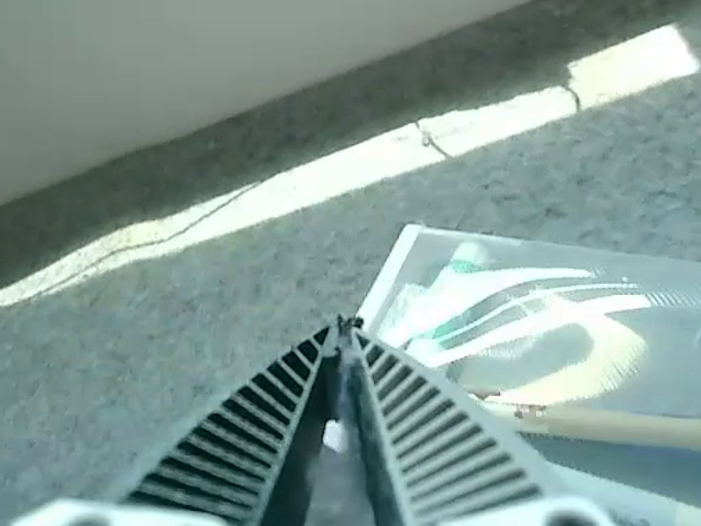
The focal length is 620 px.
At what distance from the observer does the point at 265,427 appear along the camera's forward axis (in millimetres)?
101

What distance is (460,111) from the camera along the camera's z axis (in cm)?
42.0

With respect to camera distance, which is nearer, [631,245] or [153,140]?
[631,245]

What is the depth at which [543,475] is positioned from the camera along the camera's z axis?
0.085 meters

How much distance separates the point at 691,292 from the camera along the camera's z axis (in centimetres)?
27.7

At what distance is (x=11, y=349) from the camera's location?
388 mm

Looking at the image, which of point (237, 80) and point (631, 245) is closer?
point (631, 245)

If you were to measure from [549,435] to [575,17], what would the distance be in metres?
0.340

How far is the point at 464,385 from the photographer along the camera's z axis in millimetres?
279

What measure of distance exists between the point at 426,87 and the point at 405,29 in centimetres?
7.1

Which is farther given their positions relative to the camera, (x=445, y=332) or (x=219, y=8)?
(x=219, y=8)

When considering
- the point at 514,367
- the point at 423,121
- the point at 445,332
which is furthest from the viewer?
the point at 423,121

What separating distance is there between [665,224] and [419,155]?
0.154 metres

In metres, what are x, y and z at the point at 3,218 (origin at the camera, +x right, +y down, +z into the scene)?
(-0.274, -0.036, 0.502)

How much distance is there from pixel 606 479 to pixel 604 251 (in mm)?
116

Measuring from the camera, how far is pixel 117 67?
0.468 metres

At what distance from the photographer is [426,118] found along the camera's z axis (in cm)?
42.7

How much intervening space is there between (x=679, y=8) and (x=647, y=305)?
0.264 metres

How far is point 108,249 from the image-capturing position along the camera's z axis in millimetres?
430

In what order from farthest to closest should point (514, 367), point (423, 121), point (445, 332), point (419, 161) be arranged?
point (423, 121) → point (419, 161) → point (445, 332) → point (514, 367)

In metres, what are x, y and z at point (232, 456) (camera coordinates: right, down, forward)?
(-0.018, 0.029, 0.094)

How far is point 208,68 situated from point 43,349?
0.238 m

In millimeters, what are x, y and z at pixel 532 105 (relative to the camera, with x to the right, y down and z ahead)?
(118, -102, 401)
